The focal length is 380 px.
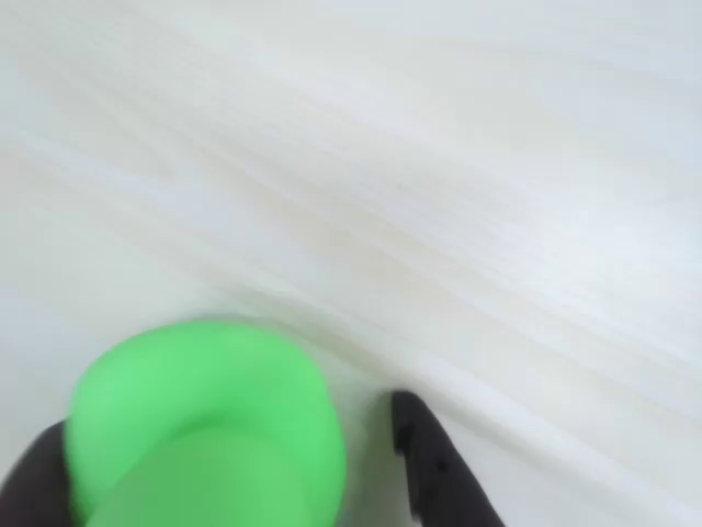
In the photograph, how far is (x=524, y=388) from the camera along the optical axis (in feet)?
0.401

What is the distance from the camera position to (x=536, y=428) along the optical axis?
4.69 inches

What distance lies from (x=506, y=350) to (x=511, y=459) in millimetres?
33

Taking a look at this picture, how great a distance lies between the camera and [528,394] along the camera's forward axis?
0.399 feet

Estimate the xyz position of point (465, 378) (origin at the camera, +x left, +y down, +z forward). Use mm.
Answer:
(-48, 29, 125)

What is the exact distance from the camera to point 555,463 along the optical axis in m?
0.116

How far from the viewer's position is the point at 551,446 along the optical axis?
0.386 ft

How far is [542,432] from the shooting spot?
0.119m

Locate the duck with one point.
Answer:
(203, 429)

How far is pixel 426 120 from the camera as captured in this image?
0.491 ft

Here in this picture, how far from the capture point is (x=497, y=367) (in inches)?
4.91

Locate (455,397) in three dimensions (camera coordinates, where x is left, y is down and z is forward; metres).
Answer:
(-0.044, 0.036, 0.124)

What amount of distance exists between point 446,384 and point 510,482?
0.033 m
